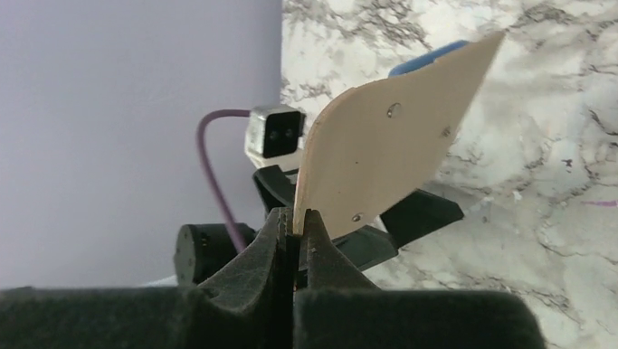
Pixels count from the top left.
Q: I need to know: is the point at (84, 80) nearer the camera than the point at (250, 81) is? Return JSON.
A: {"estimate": true}
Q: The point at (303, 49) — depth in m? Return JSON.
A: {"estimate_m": 0.598}
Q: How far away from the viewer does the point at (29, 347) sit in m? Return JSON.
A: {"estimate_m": 0.031}
